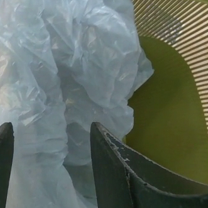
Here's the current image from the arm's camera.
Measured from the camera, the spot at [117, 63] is 19.4 cm away.
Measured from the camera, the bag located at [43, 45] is 16.0 cm away.
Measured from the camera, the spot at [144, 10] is 26.2 cm away.
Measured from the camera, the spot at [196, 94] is 35.7 cm away.
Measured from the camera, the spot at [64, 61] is 17.7 cm away.
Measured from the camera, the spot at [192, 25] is 29.0 cm away.
